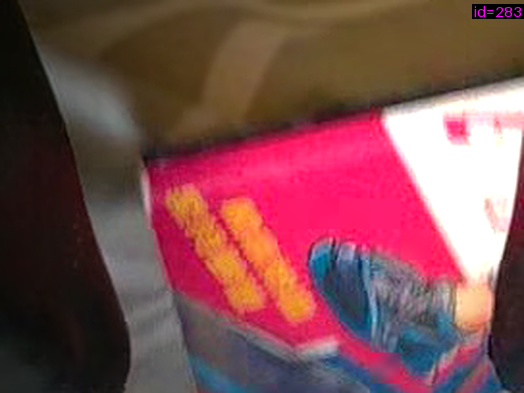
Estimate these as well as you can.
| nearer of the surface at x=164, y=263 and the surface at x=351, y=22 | the surface at x=164, y=263 |
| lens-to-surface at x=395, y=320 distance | 16 centimeters |
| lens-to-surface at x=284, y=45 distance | 18 centimeters |
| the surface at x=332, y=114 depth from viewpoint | 16 centimeters |
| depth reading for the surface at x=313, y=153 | 16 centimeters |
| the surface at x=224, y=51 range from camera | 17 centimeters |
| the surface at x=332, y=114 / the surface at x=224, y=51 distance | 3 centimeters |
